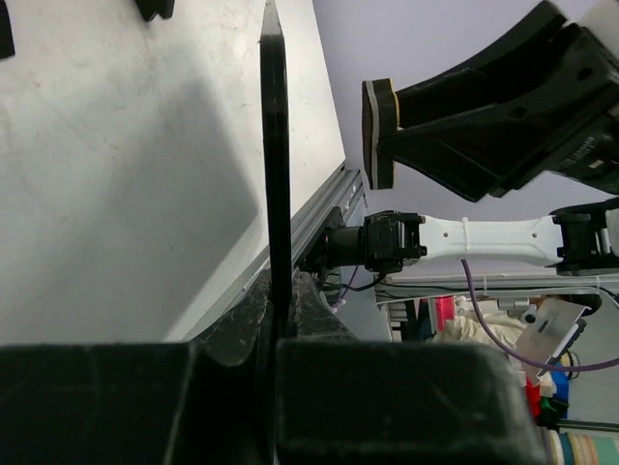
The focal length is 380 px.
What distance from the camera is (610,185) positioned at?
26.7 centimetres

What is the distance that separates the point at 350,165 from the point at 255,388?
2.596ft

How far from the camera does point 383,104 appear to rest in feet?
0.73

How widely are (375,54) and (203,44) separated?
45.8 centimetres

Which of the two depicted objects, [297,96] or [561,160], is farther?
[297,96]

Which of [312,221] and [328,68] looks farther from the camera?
[328,68]

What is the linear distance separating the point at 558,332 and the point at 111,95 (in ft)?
3.04

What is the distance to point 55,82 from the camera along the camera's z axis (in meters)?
0.23

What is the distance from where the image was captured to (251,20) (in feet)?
1.51

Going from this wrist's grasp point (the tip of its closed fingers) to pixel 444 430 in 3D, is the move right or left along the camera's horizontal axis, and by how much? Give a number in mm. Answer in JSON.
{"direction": "right", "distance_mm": 17}

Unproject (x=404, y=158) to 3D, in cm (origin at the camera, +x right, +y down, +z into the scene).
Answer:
(6.4, -4.9, 23.8)

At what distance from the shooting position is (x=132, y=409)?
3.3cm

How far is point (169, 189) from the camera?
308 millimetres

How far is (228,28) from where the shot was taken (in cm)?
41.1

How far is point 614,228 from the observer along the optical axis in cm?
43.3

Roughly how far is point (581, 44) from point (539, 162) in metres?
0.07

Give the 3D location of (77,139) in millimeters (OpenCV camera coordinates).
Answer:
(-141, -61, 236)

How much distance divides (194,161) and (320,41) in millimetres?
524

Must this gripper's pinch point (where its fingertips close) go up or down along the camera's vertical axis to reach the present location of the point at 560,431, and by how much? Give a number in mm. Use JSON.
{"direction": "down", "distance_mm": 1121}

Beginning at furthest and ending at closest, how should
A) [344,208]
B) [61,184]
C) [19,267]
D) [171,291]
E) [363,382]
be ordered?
1. [344,208]
2. [171,291]
3. [61,184]
4. [19,267]
5. [363,382]

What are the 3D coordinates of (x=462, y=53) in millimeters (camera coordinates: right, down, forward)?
(290, -329, 680)

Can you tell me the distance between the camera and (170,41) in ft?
1.06

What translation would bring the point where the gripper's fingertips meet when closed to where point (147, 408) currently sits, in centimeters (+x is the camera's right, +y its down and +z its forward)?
(-0.9, -0.1, -11.4)

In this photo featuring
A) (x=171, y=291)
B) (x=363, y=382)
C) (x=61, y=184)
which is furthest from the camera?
(x=171, y=291)

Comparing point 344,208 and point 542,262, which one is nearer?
point 542,262

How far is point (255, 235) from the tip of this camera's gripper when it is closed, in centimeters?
28.3

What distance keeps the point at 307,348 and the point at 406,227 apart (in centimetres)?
52.4
